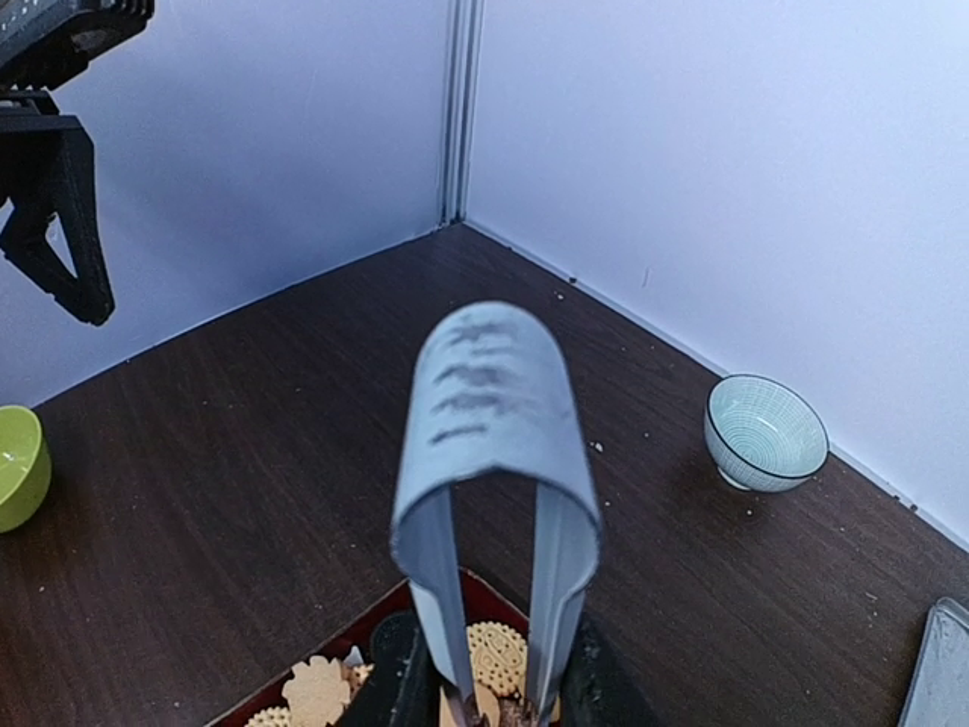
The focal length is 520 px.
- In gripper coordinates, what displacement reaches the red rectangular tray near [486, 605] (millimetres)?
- It's 6 mm left, 166 mm down and 144 mm forward in the gripper's frame.
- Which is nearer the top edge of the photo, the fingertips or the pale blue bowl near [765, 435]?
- The pale blue bowl near [765, 435] is closer to the top edge than the fingertips.
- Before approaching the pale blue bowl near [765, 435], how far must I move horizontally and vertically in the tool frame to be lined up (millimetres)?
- To center the pale blue bowl near [765, 435] on the tool axis, the gripper moves 233 mm right and 132 mm down.
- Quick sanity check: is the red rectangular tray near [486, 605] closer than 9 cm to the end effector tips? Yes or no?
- No.
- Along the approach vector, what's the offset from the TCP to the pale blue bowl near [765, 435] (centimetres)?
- Close to 27.7 cm.
